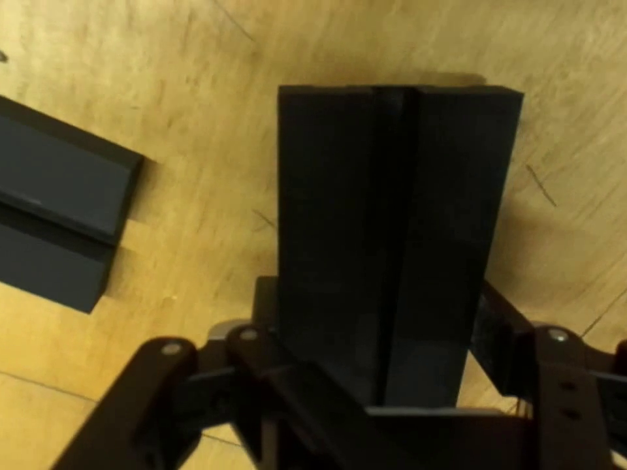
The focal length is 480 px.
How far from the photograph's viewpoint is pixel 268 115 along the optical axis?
151 millimetres

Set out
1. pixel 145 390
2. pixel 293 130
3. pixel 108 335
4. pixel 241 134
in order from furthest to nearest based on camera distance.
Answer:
pixel 108 335
pixel 241 134
pixel 293 130
pixel 145 390

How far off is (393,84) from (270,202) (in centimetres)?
5.5

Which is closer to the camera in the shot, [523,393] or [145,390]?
[145,390]

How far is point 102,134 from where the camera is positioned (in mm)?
155

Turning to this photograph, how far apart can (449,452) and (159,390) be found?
0.06m

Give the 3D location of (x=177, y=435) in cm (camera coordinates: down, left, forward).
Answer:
(4.7, 3.2, 11.0)

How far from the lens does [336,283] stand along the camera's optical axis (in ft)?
0.49

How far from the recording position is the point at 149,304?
190 millimetres

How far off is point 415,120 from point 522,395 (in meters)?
0.08

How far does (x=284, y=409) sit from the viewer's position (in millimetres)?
92

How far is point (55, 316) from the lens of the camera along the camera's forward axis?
0.19 m

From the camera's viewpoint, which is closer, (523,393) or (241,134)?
(523,393)

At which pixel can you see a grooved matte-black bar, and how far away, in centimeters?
(386, 229), 14.8 centimeters

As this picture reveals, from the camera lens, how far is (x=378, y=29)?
139mm

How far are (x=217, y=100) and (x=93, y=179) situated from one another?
0.05m

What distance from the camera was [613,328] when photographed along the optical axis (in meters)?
0.19

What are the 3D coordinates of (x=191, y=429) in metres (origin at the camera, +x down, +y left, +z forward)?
(0.047, 0.029, 0.113)
